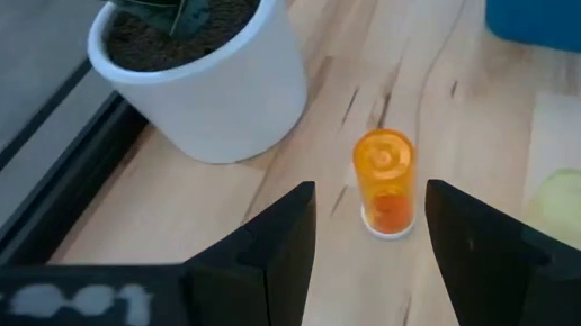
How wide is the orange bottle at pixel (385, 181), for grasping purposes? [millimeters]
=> 21 millimeters
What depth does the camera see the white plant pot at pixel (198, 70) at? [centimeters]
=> 15.2 centimeters
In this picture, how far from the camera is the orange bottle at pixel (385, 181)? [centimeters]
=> 13.3 centimeters
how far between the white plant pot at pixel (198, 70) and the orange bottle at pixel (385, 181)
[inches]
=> 3.5 inches
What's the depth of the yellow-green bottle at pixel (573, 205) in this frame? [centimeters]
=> 17.1 centimeters
